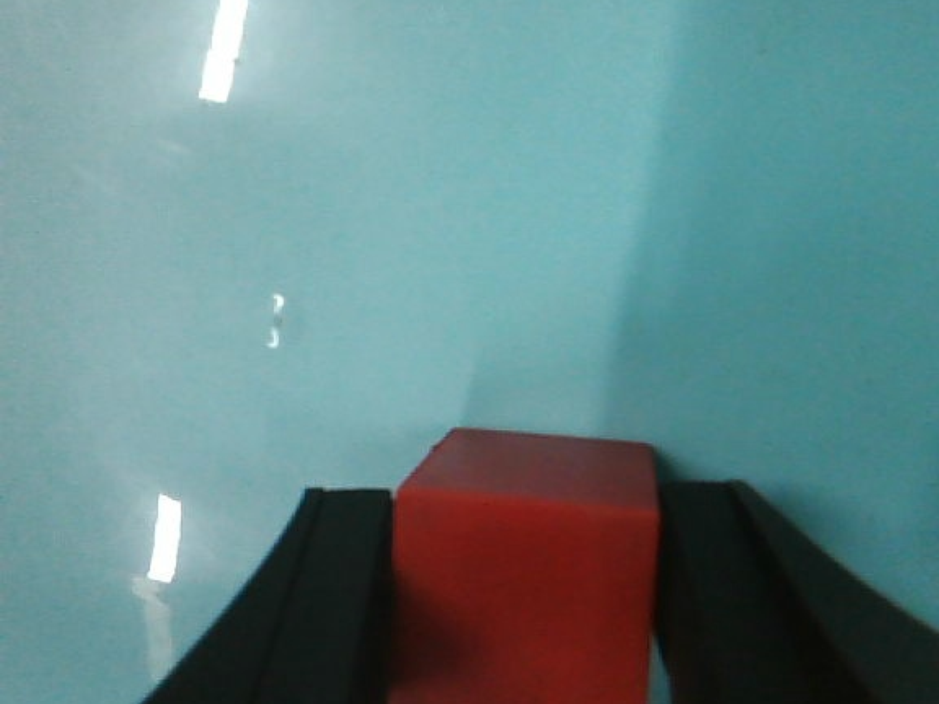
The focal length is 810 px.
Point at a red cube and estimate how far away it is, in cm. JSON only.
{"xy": [524, 563], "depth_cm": 10.1}
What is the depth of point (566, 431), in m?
0.15
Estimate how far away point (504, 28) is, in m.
0.14
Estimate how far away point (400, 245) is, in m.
0.15
